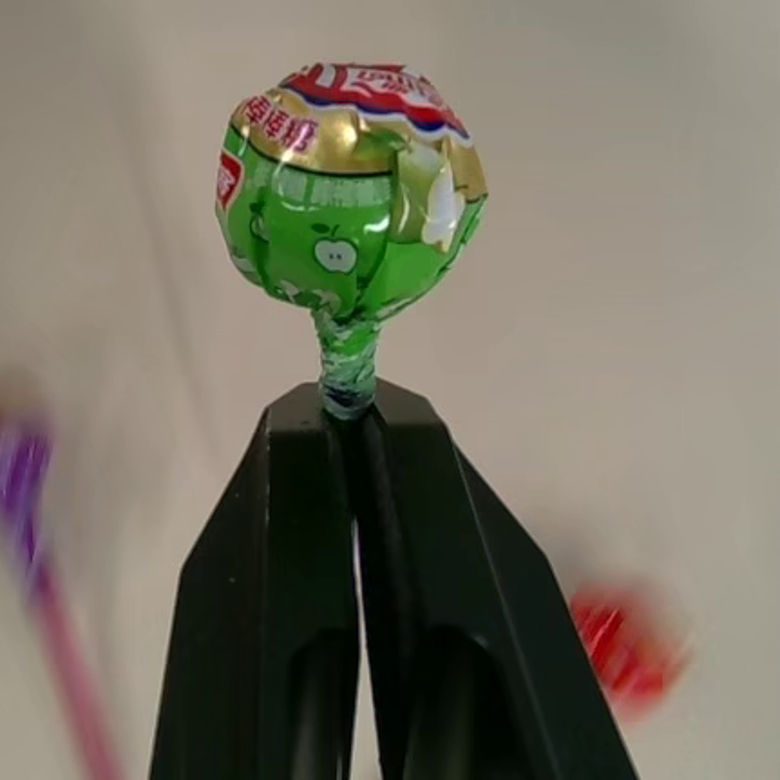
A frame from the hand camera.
Input: What's the actual width across the green lollipop?
(a) 1.6 centimetres
(b) 2.8 centimetres
Output: (b)
Input: Where along the depth axis is the green lollipop, counting from the camera?
(a) 19.8 centimetres
(b) 11.9 centimetres
(c) 7.2 centimetres
(d) 4.3 centimetres
Output: (c)
